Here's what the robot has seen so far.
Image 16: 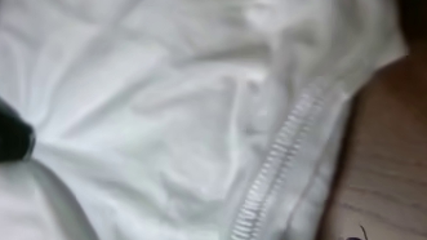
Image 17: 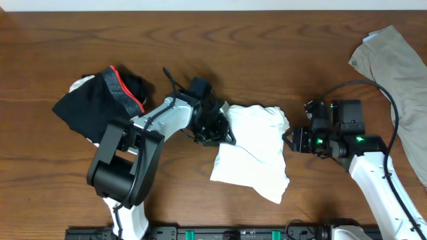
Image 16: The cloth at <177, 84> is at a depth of 0.189 m.
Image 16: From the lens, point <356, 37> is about 0.153 m away.
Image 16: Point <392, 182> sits 0.164 m from the camera.
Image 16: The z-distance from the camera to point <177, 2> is 0.186 m.
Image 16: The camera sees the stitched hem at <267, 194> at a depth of 0.167 m.
